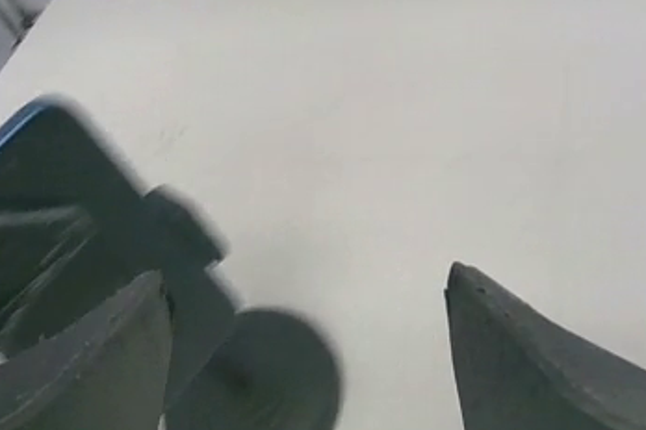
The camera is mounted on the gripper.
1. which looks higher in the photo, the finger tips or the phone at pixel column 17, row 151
the phone at pixel column 17, row 151
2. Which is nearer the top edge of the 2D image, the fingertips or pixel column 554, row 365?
the fingertips
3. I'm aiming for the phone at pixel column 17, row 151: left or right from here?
left
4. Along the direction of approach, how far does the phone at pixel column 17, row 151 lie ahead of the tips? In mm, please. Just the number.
74
